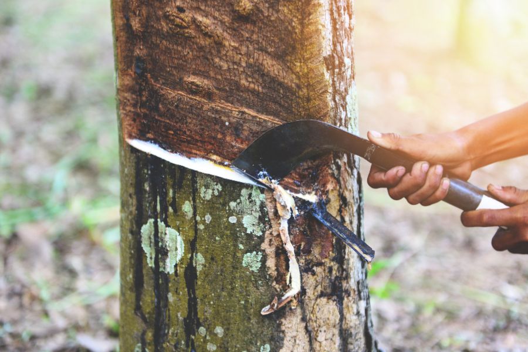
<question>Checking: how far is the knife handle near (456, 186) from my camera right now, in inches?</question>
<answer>25.4 in</answer>
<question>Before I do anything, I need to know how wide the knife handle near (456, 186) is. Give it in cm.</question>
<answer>2.5 cm</answer>
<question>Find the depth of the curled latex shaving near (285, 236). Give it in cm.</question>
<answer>57.9 cm</answer>
